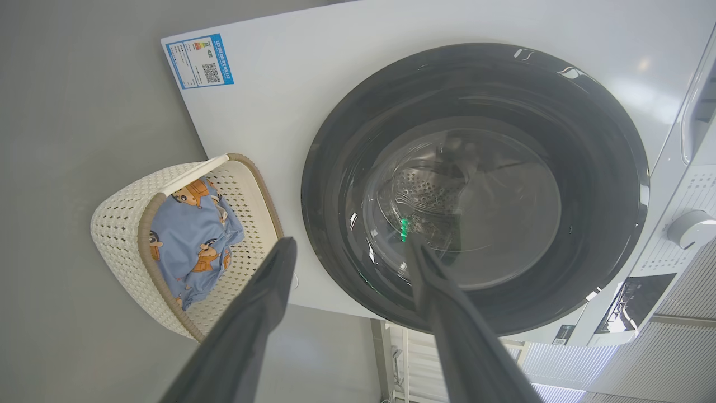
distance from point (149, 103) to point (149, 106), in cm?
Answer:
0.5
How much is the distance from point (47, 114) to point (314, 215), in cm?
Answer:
33.5
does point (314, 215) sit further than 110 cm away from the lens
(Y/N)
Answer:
N
